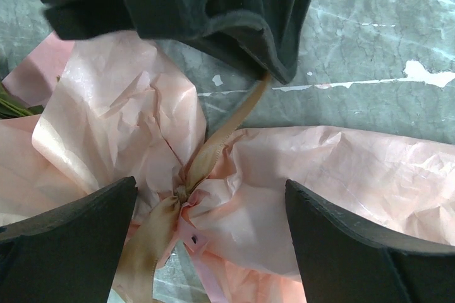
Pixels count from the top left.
If a person nudged the salmon-pink paper at (x=120, y=127) into line with the gripper, toward which side of the image would they nudge it?
A: right B: left

A

To move the tan ribbon at (x=146, y=246) onto the spot where the salmon-pink paper at (x=120, y=127) is, which way and how far in camera left/right, up/down and forward/back?
A: right: 20 mm, then down: 58 mm, then forward: 22 mm B: left: 20 mm, then down: 58 mm, then forward: 22 mm C: left: 20 mm, then up: 58 mm, then forward: 22 mm D: right: 20 mm, then up: 58 mm, then forward: 22 mm

C

